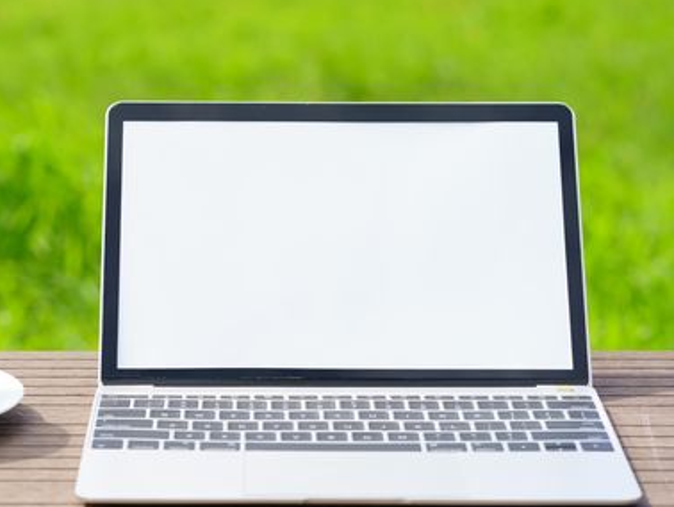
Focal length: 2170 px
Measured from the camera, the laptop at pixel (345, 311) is 1.27 m away.
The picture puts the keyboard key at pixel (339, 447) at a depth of 1.17 m.
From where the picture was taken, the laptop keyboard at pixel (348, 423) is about 1.20 m away.
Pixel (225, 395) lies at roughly 1.24 m from the camera.
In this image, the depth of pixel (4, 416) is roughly 1.26 m.
